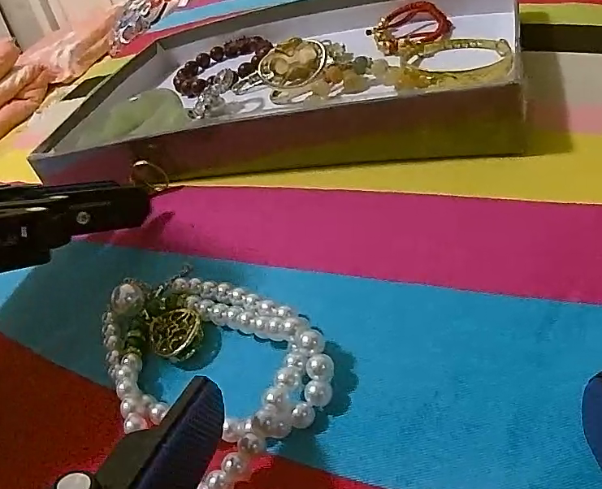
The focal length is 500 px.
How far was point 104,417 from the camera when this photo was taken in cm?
16.2

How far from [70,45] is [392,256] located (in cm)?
152.7

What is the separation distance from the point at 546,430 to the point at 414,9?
0.28 metres

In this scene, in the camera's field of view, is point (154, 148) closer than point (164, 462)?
No

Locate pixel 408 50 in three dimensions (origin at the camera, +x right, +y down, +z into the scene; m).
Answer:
(0.058, -0.111, 0.267)

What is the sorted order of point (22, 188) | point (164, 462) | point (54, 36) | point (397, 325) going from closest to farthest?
point (164, 462)
point (397, 325)
point (22, 188)
point (54, 36)

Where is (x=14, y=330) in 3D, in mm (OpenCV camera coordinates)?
(-148, 41, 222)

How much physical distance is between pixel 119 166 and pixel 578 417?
0.24 meters

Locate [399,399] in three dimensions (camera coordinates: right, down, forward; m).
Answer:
(0.026, 0.042, 0.130)

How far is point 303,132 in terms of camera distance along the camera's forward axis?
20.8 cm

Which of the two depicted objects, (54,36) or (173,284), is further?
(54,36)

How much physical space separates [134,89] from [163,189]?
162mm

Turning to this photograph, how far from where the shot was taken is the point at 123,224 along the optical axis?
224 mm

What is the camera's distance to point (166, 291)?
0.620 feet

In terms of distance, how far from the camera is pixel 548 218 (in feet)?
0.51

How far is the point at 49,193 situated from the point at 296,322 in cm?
14.3

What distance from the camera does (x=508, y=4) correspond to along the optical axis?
0.28 metres

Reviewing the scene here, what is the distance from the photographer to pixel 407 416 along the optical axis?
12.6cm

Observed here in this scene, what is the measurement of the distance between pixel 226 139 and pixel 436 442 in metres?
0.16

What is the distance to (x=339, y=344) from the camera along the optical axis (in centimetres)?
15.0

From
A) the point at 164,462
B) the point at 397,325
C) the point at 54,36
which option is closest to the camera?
the point at 164,462

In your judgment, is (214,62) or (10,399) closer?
(10,399)

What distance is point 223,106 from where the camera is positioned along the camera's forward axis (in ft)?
0.96
